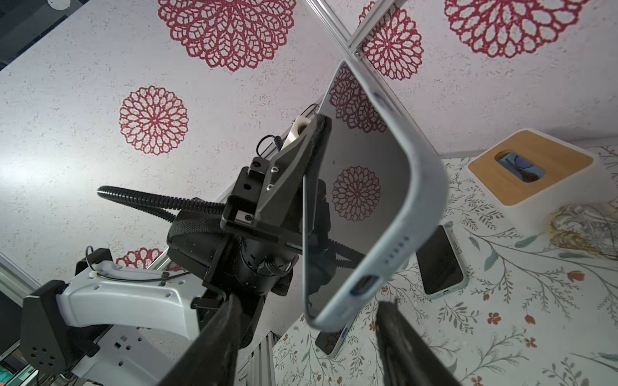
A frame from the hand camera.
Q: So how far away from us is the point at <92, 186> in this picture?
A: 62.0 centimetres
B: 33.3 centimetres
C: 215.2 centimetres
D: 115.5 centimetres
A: A
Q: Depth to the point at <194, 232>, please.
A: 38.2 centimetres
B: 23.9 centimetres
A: B
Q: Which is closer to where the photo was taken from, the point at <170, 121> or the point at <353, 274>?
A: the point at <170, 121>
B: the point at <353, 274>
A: B
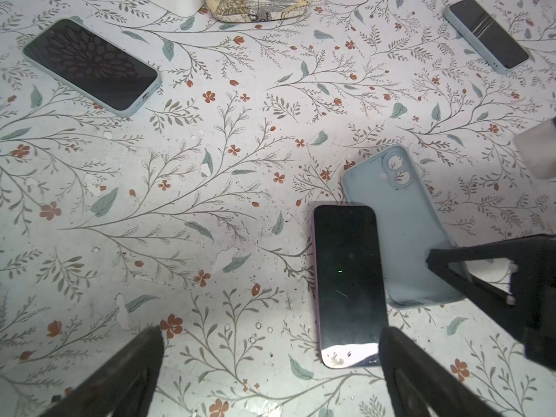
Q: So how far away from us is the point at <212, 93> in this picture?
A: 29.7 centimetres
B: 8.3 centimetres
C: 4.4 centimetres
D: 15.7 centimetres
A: A
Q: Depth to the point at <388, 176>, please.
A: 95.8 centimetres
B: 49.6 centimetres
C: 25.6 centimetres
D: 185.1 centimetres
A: C
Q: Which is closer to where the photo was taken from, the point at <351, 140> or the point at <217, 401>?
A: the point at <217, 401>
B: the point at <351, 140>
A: A
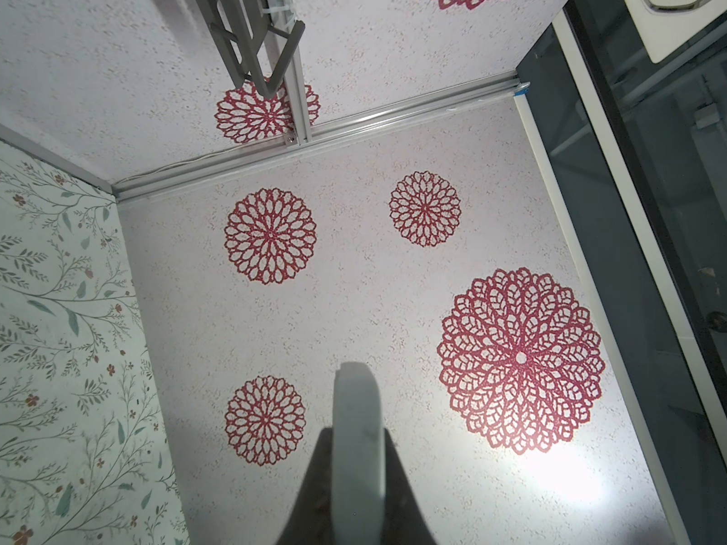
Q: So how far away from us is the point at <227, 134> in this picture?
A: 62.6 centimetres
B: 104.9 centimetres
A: A
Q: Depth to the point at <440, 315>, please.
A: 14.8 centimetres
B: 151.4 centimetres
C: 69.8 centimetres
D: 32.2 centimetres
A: C
